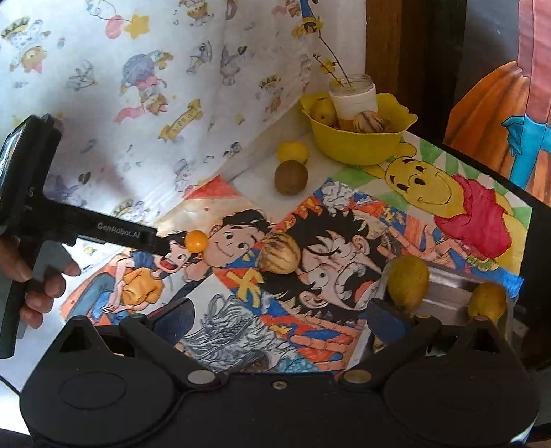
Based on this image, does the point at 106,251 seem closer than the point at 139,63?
No

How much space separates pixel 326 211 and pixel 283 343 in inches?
8.64

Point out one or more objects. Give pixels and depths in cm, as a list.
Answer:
- metal tray (451, 275): 30.2 cm

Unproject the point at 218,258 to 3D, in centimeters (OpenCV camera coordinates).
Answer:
(-8.3, 5.0, 38.1)

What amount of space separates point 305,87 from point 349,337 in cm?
44.7

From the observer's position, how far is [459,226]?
369 millimetres

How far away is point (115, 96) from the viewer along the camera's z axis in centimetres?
23.9

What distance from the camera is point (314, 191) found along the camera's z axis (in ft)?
1.484

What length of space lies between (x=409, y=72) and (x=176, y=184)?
57.2 cm

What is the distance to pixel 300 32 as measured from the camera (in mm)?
387

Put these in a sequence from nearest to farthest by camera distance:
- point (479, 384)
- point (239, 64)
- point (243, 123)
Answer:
point (479, 384)
point (239, 64)
point (243, 123)

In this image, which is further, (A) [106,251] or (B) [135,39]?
(A) [106,251]

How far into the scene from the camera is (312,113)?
47.4 centimetres

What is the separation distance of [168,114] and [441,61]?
2.281 ft

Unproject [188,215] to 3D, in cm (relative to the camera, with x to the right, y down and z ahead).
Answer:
(-14.8, -1.5, 43.8)

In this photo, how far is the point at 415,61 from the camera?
50.6 centimetres

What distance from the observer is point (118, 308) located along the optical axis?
12.90 inches

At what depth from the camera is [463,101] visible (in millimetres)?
546
